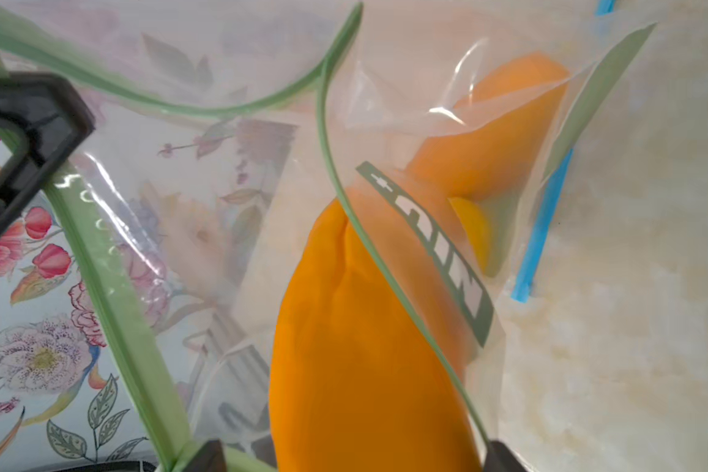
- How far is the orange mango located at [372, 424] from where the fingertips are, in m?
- 0.010 m
